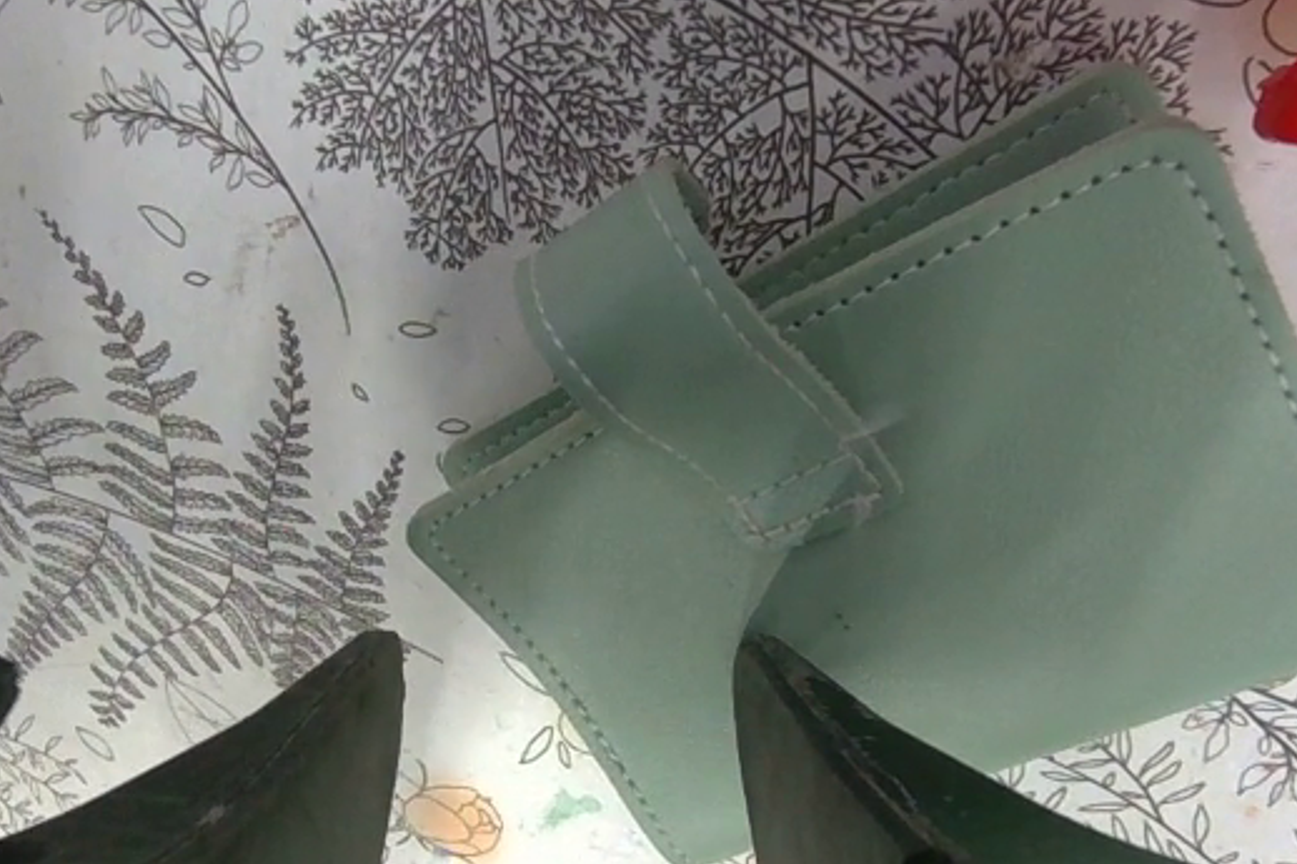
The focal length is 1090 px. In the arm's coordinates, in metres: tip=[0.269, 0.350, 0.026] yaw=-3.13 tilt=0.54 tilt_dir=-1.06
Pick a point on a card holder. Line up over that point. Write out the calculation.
Card holder: at (950, 452)
Going straight down, the gripper lands at: (568, 658)
Gap right in the image ≈ 0.045 m
Gap up in the image ≈ 0.036 m
Image right, in the arm's axes = (cos(yaw), sin(yaw)) = (cos(-3.13), sin(-3.13)) = (-1.000, -0.012)
Image up, in the arm's axes = (-sin(yaw), cos(yaw)) = (0.012, -1.000)
Move = gap right · image right + gap up · image up = 0.045 · (-1.000, -0.012) + 0.036 · (0.012, -1.000) = (-0.045, -0.037) m
Target = tip + move = (0.269, 0.350) + (-0.045, -0.037) = (0.224, 0.313) m
Length of the move = √((-0.045)² + (-0.037)²) = 0.058 m
Lined up to begin with (within 0.02 m)? 0.058 ≥ 0.02, so no
